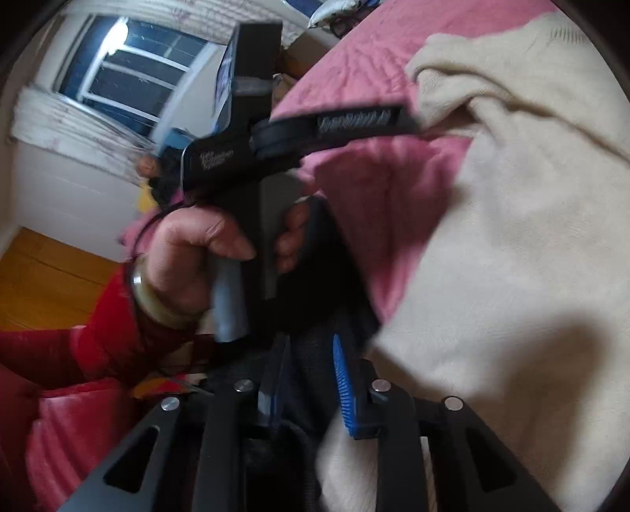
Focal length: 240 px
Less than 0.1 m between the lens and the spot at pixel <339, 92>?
No
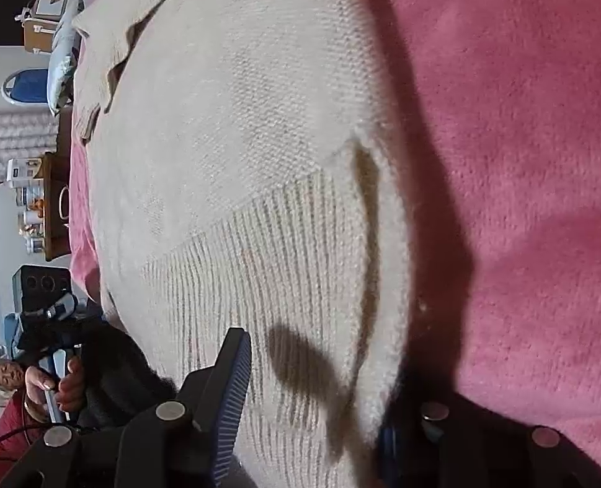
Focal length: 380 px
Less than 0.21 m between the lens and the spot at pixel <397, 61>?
Yes
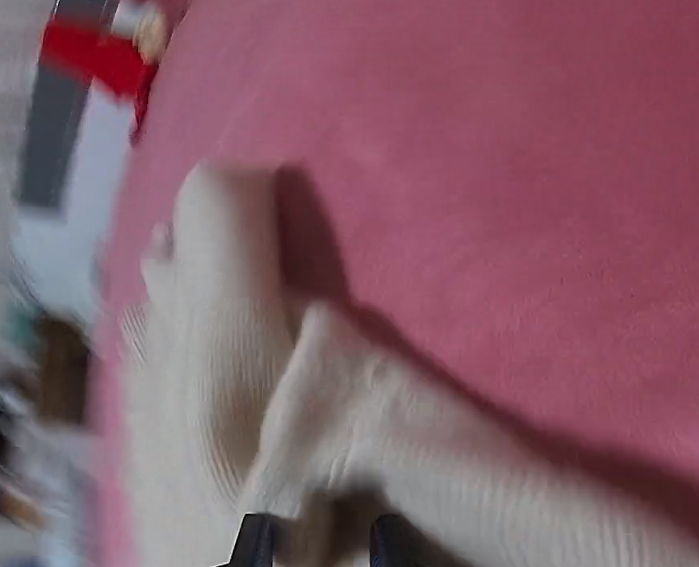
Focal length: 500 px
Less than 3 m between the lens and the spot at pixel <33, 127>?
Yes
